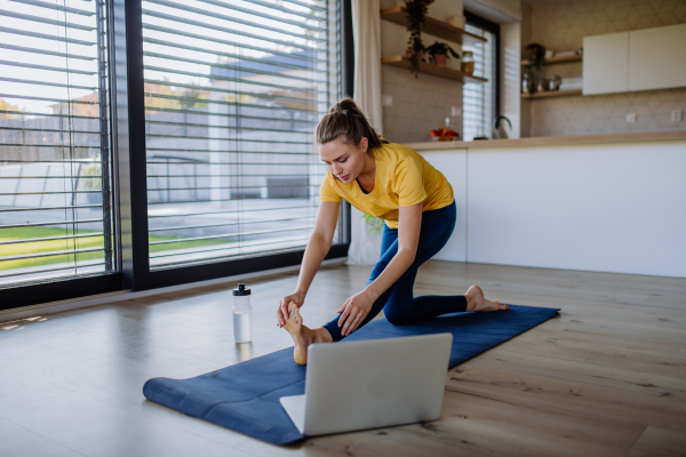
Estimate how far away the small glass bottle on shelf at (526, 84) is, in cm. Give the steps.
Opposite edges: (526, 72), (525, 93)
True size ≈ 22.4 cm
Apparent size = √((526 - 525)² + (93 - 72)²) = 21 px
Focal length ≈ 600 px
Distance from the camera = focal length × true size / apparent size = 600 × 22.4 / 21 = 640.0 cm
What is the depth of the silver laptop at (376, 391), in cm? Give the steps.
Opposite edges: (279, 398), (444, 384)
True size ≈ 37.3 cm
Apparent size = √((444 - 279)² + (398 - 384)²) = 166 px
Distance from the camera = focal length × true size / apparent size = 600 × 37.3 / 166 = 134.8 cm
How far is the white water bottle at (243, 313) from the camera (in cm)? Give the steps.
Opposite edges: (242, 283), (242, 343)
True size ≈ 21.3 cm
Apparent size = 343 - 283 = 60 px
Distance from the camera = focal length × true size / apparent size = 600 × 21.3 / 60 = 213.0 cm
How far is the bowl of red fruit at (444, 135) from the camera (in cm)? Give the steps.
Opposite edges: (429, 134), (459, 134)
True size ≈ 22.0 cm
Apparent size = 459 - 429 = 30 px
Distance from the camera = focal length × true size / apparent size = 600 × 22.0 / 30 = 440.0 cm
